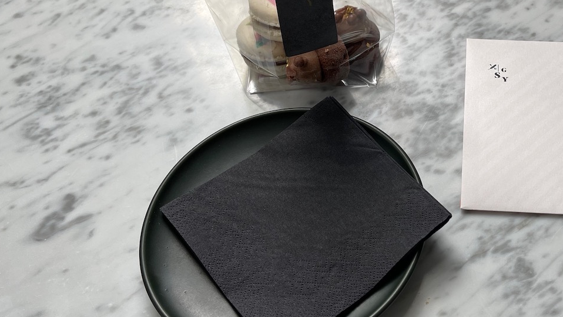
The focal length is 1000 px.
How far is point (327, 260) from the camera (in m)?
0.53
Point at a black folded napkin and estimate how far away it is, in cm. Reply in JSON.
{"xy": [304, 224], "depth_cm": 54.1}
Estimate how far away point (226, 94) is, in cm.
62.2
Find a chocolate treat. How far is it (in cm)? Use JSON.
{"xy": [358, 38], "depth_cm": 61.6}
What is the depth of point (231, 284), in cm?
51.6
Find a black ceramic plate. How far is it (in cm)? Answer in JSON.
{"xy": [193, 281], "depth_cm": 52.7}
